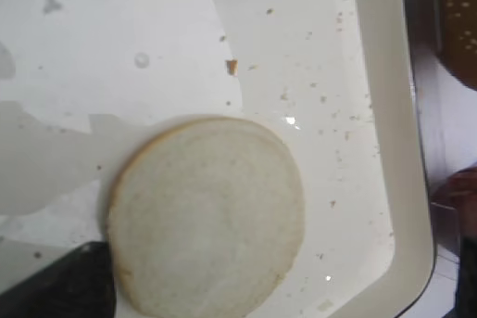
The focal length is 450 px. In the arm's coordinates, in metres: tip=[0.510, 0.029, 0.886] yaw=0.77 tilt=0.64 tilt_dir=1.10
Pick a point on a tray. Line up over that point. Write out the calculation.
Tray: at (394, 198)
Going straight down, the gripper lands at: (162, 203)
Error right in the picture ≈ 0.143 m
Error up in the picture ≈ -0.019 m
Picture right, in the arm's axes = (cos(yaw), sin(yaw)) = (cos(0.77), sin(0.77)) = (0.718, 0.696)
Picture up, in the arm's axes = (-sin(yaw), cos(yaw)) = (-0.696, 0.718)
Move = error right × picture right + error up × picture up = 0.143 × (0.718, 0.696) + (-0.019) × (-0.696, 0.718) = (0.116, 0.086) m
Goal = tip + move = (0.510, 0.029) + (0.116, 0.086) = (0.626, 0.115) m
Distance to move = √(0.116² + 0.086²) = 0.144 m
Lined up to begin with (within 0.02 m)? 0.144 ≥ 0.02, so no
